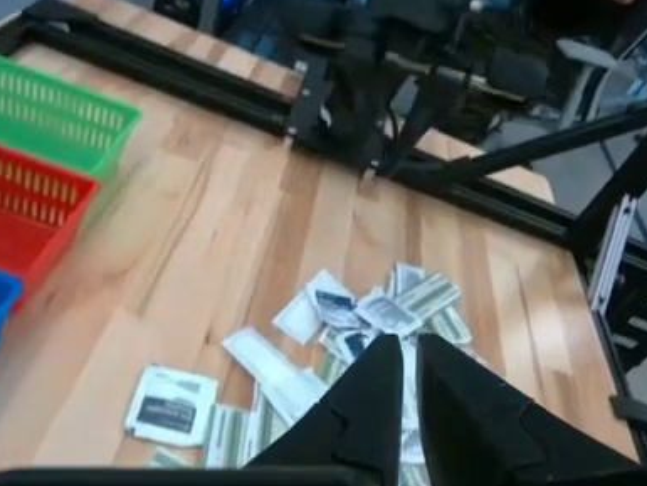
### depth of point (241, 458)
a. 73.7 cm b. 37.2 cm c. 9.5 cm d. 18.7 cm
b

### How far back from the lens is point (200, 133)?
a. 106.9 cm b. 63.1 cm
b

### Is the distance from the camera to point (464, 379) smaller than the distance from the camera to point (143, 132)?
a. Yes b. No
a

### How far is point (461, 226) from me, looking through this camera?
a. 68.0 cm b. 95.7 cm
a

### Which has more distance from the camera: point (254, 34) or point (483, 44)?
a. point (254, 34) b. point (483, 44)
a

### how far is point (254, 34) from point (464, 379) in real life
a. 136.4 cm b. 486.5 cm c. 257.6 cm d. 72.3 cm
c

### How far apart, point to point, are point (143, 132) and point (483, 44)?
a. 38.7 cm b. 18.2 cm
a

